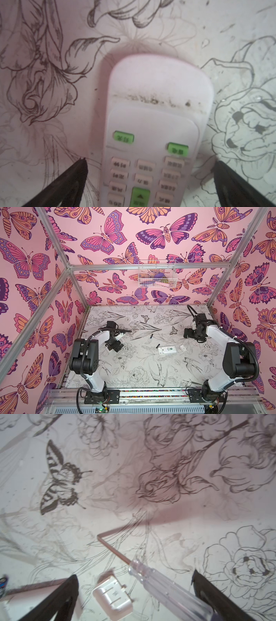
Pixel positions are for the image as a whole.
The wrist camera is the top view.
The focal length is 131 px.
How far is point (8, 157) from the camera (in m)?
0.11
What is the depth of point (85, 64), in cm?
8.3
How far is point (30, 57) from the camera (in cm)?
8.5
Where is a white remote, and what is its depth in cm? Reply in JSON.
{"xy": [157, 111], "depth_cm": 6.9}
